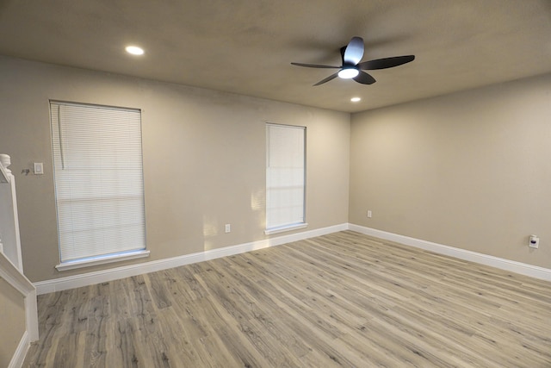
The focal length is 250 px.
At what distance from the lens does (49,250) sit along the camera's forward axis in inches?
112

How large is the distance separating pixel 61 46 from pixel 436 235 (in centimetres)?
542

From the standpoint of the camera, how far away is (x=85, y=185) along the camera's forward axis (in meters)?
3.05

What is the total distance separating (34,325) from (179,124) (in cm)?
254

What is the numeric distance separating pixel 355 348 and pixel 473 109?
3.67m

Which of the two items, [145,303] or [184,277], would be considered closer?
[145,303]

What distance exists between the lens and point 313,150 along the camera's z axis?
4980mm

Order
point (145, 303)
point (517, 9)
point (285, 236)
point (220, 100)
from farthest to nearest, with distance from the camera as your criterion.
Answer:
point (285, 236)
point (220, 100)
point (145, 303)
point (517, 9)

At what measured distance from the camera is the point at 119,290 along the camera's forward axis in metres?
2.92

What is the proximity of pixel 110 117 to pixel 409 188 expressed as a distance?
471 centimetres

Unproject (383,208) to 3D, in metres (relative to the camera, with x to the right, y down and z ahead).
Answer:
(2.10, 0.47, 4.92)

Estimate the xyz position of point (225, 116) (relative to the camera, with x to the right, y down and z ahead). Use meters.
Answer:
(-0.76, -1.03, 3.90)

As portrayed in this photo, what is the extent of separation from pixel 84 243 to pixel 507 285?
16.7 ft

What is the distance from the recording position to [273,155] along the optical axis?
4.50 m

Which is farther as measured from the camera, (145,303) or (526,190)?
(526,190)

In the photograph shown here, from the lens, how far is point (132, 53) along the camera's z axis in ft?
8.25

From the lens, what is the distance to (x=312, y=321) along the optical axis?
235 centimetres

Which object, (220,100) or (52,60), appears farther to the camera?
(220,100)

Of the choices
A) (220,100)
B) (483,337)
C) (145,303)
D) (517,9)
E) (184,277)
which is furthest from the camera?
(220,100)

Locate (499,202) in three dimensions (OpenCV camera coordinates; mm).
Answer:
(3102, 262, 3506)

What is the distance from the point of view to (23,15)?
73.8 inches

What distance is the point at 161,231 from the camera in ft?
11.4

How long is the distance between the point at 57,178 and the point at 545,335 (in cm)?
500
